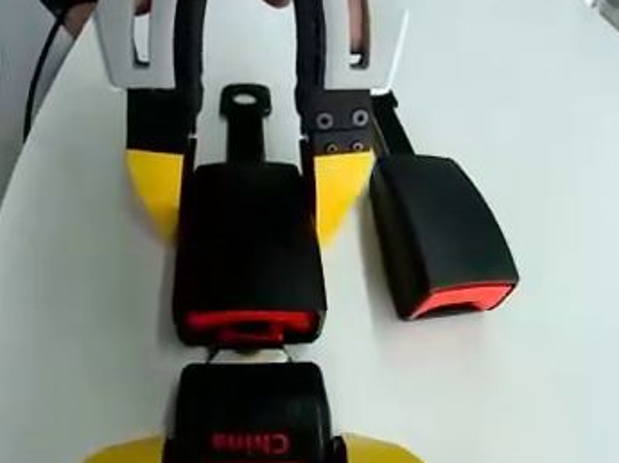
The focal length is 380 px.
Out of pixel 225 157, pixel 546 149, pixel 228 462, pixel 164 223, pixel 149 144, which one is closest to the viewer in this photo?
pixel 228 462

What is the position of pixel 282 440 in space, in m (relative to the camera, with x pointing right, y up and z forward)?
(-0.006, -0.062, 0.101)

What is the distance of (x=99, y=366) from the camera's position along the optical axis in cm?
11.8

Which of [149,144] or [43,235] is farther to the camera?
[43,235]

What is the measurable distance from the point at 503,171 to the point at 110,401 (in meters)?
0.24

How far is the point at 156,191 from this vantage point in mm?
126

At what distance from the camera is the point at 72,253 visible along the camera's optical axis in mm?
141

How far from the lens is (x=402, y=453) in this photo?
87mm

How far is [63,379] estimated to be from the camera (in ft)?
0.37

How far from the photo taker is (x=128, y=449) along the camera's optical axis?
0.264 ft

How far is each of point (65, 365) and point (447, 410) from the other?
151 millimetres

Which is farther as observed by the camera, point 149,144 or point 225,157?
point 225,157

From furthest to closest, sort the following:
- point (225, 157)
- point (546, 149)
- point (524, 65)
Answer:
point (524, 65) → point (546, 149) → point (225, 157)

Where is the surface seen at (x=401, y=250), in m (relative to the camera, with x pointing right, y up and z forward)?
(0.036, -0.007, 0.147)

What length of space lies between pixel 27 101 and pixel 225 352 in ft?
0.72

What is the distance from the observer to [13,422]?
0.317ft

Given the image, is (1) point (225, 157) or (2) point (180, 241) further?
(1) point (225, 157)

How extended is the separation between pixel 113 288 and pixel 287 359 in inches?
2.95

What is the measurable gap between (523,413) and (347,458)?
0.10 m

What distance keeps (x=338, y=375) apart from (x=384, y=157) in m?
0.10

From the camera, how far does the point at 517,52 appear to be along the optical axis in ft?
1.12

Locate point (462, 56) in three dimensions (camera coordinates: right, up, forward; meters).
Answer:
(0.143, 0.159, 0.299)

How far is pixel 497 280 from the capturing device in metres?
0.14
